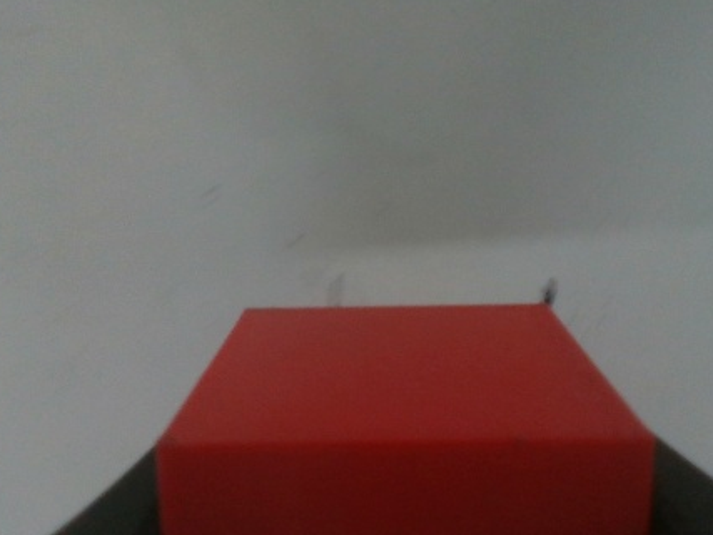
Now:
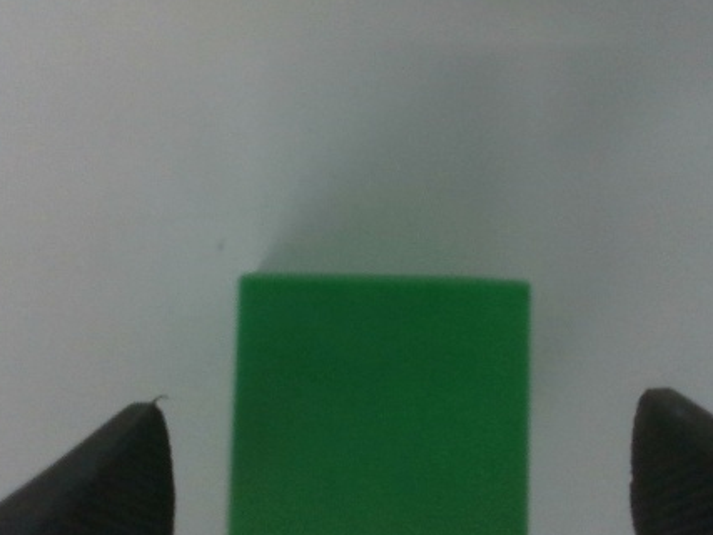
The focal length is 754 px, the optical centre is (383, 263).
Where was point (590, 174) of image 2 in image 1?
out of view
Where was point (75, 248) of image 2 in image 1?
out of view
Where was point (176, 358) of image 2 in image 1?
out of view
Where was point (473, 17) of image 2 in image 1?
out of view
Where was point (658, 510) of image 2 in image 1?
on the gripper
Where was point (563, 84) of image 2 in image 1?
out of view
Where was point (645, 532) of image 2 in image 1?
on the gripper
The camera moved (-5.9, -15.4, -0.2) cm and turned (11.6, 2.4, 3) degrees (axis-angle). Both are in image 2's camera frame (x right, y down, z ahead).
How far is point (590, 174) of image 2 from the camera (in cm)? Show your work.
Match in image 1: out of view, so can't triangulate
Depth by eye ≈ 17.4 cm
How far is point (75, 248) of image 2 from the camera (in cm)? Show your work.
Match in image 1: out of view, so can't triangulate
Depth by eye ≈ 16.6 cm
